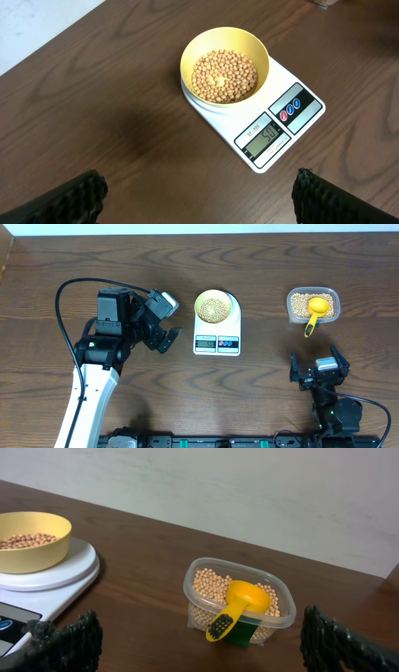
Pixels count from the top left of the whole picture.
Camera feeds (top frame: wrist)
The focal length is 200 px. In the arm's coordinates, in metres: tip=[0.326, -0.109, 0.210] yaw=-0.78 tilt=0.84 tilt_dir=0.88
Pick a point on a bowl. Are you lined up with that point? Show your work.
Bowl: pixel (186, 62)
Going straight down, the gripper lands at: (214, 190)
Offset right in the picture ≈ -0.034 m
Offset up in the picture ≈ 0.176 m
Picture right, in the arm's axes = (cos(yaw), sin(yaw)) = (cos(-0.78), sin(-0.78)) = (0.711, -0.703)
Picture up, in the arm's axes = (-sin(yaw), cos(yaw)) = (0.703, 0.711)
Move = offset right × picture right + offset up × picture up = -0.034 × (0.711, -0.703) + 0.176 × (0.703, 0.711) = (0.100, 0.149) m
Target = tip + move = (0.326, -0.109) + (0.100, 0.149) = (0.426, 0.040) m
Length of the move = √(0.100² + 0.149²) = 0.179 m
Lined up (within 0.02 m)? 0.179 ≥ 0.02, so no
